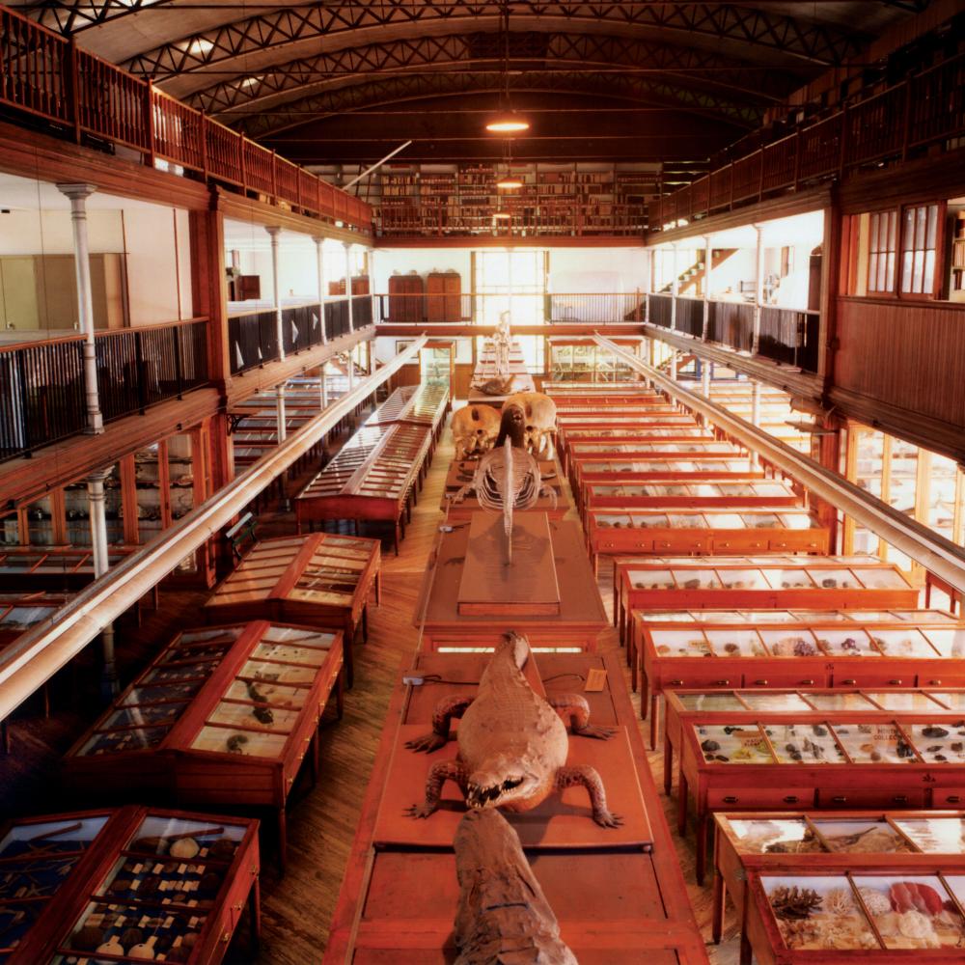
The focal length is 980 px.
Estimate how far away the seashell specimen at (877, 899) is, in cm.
522.7
